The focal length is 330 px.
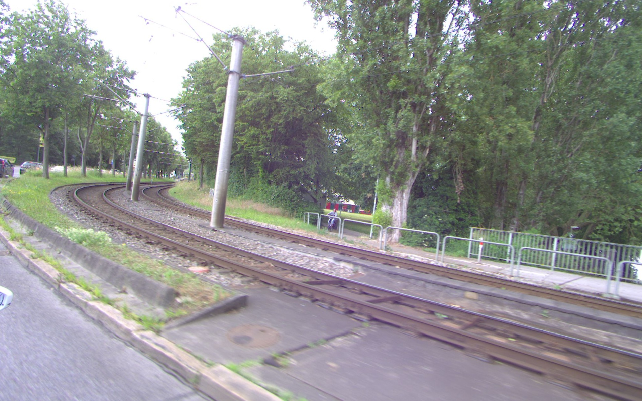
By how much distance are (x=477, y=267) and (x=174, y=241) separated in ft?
30.8

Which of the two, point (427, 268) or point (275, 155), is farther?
point (275, 155)

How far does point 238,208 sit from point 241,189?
924cm

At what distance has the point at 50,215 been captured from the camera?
8.87 metres

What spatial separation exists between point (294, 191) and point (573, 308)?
76.8 feet

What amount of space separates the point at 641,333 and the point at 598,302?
2988mm

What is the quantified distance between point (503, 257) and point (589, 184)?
20.6 feet

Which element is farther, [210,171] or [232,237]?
[210,171]

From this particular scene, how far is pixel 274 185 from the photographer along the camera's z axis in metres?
26.5

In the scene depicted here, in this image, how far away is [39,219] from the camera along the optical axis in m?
7.99

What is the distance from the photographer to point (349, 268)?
25.7ft

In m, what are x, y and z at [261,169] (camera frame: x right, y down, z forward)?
(-4.96, -3.11, 26.71)

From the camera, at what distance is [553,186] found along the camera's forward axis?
51.8ft

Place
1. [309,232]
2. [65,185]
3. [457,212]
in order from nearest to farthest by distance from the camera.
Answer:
[309,232], [457,212], [65,185]

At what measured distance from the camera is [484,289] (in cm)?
631

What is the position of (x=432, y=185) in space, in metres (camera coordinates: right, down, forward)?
(6.60, -1.39, 19.74)

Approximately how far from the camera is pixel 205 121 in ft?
96.9

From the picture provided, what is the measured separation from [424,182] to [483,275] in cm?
1180

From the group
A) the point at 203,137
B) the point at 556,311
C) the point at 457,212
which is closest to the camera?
the point at 556,311

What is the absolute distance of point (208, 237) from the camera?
33.7 ft

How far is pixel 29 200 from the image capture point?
437 inches

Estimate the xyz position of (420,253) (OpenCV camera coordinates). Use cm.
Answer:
(383, 167, 1286)
